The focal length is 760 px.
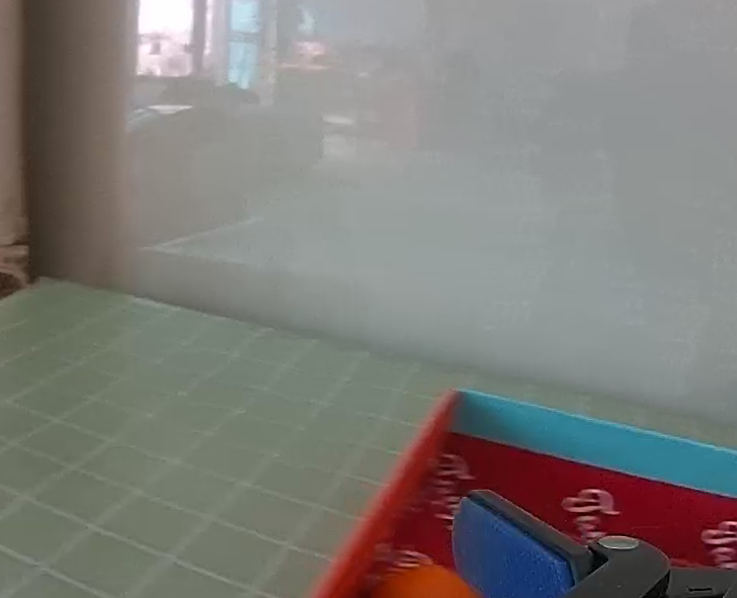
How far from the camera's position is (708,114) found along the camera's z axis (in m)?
0.452

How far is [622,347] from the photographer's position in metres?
0.503

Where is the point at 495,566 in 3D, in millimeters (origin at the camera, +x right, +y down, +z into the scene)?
(23, 45, 123)

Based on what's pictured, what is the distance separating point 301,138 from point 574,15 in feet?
0.707

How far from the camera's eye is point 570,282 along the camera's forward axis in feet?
1.662

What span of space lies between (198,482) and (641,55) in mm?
375

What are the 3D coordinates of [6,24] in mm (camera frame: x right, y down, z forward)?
(-280, -224, 528)

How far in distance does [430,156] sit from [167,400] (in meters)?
0.246

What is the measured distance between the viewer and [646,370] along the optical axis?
0.500 metres

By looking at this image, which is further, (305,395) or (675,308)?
(675,308)

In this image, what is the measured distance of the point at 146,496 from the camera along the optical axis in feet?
1.022

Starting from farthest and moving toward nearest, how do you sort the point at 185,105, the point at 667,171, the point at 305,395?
1. the point at 185,105
2. the point at 667,171
3. the point at 305,395

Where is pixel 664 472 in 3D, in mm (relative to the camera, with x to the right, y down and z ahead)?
(130, 72, 304)

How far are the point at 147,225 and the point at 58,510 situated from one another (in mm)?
351

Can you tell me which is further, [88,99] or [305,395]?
[88,99]

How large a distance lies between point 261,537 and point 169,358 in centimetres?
19.3

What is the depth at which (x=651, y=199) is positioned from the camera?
0.477 meters

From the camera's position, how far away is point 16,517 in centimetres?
27.9

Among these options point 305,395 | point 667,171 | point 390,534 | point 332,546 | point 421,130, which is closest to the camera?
point 390,534

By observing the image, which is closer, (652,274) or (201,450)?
(201,450)

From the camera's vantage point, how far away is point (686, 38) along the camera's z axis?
445 mm

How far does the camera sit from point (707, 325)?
1.579 feet

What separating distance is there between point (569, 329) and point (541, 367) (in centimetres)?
3.4
